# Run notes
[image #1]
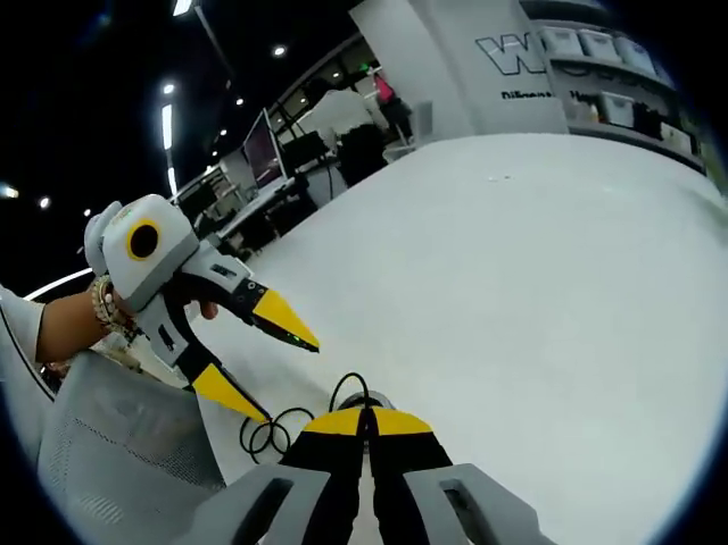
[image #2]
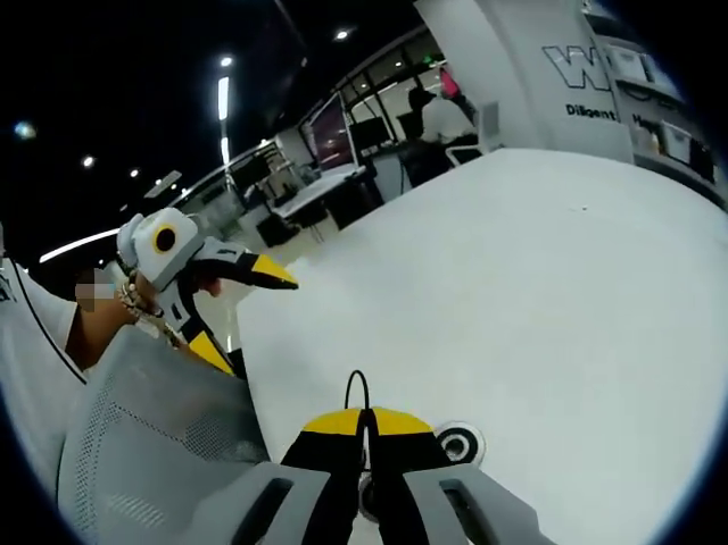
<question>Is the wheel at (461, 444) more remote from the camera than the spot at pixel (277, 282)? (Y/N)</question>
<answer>N</answer>
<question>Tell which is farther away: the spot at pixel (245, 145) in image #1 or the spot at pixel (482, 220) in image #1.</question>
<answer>The spot at pixel (245, 145) in image #1</answer>
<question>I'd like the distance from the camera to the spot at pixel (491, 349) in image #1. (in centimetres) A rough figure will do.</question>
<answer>Approximately 16 cm</answer>
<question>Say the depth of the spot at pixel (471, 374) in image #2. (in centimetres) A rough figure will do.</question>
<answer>Approximately 18 cm</answer>
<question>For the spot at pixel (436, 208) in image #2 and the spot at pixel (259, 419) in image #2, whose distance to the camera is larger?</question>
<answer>The spot at pixel (436, 208) in image #2</answer>
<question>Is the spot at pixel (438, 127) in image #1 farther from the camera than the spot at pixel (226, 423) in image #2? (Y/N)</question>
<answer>Y</answer>
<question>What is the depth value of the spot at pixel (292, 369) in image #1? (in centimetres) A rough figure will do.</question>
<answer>Approximately 22 cm</answer>
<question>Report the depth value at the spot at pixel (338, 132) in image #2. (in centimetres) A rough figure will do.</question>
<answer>Approximately 58 cm</answer>
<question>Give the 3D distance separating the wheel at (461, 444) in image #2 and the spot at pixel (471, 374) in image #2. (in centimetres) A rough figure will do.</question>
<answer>Approximately 7 cm</answer>
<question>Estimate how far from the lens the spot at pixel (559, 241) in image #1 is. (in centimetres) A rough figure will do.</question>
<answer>Approximately 20 cm</answer>
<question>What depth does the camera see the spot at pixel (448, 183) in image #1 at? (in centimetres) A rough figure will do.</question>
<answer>Approximately 43 cm</answer>
